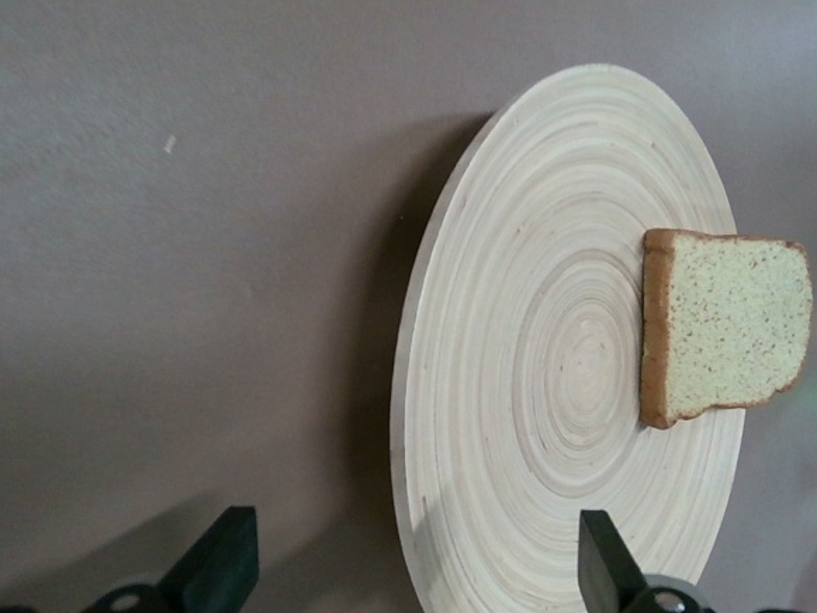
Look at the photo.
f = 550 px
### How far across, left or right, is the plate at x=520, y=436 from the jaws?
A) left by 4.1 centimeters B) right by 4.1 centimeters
B) right by 4.1 centimeters

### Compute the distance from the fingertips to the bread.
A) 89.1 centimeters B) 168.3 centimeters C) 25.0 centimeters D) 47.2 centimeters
C) 25.0 centimeters

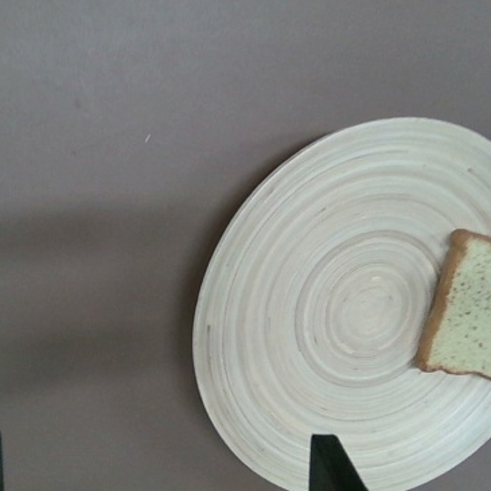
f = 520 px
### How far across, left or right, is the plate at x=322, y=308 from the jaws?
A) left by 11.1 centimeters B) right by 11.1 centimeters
B) right by 11.1 centimeters

